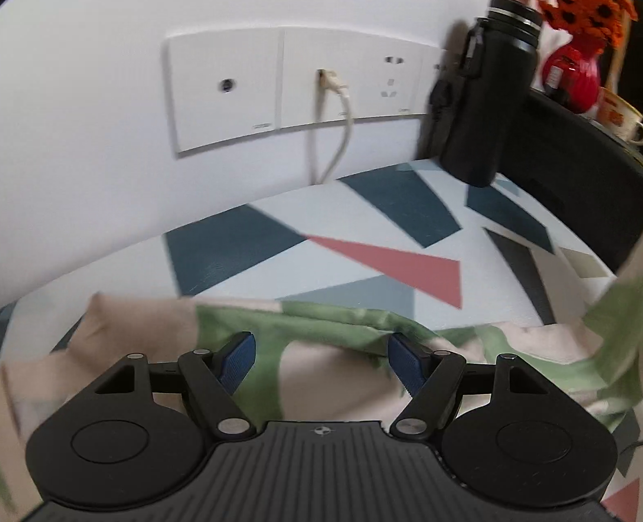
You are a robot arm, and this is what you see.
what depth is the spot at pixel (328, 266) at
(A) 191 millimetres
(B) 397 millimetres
(A) 191 millimetres

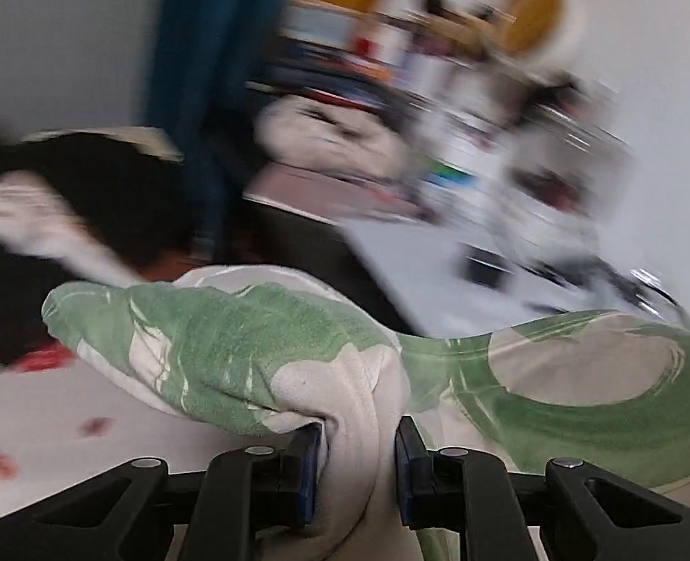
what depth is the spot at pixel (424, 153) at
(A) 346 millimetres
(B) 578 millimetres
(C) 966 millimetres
(C) 966 millimetres

